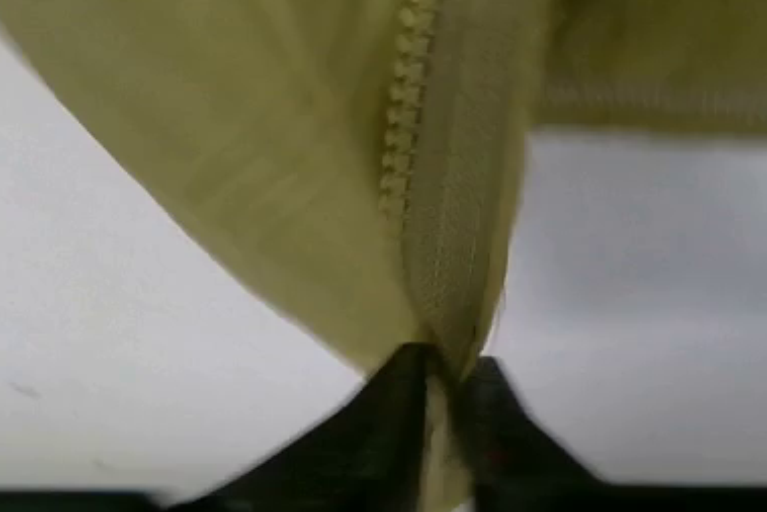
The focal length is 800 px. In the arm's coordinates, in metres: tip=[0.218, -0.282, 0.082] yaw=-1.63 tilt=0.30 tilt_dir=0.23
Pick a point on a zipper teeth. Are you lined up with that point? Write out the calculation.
Zipper teeth: at (425, 7)
Spot straight below the gripper: (460, 277)
Offset right in the picture ≈ -0.009 m
Offset up in the picture ≈ 0.052 m
Picture right, in the arm's axes = (cos(yaw), sin(yaw)) = (cos(-1.63), sin(-1.63)) = (-0.059, -0.998)
Picture up, in the arm's axes = (-sin(yaw), cos(yaw)) = (0.998, -0.059)
Move = offset right × picture right + offset up × picture up = -0.009 × (-0.059, -0.998) + 0.052 × (0.998, -0.059) = (0.052, 0.006) m
Goal = tip + move = (0.218, -0.282) + (0.052, 0.006) = (0.270, -0.276) m
Length of the move = √(0.052² + 0.006²) = 0.052 m
Lined up (within 0.02 m)? 0.052 ≥ 0.02, so no
